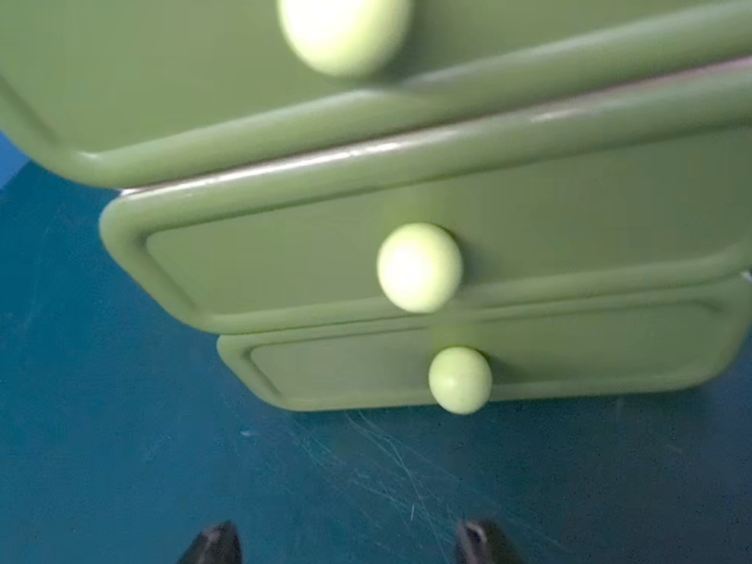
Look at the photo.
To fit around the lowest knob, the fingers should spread 2.3 centimeters.
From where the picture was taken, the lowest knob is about 18.5 centimeters away.
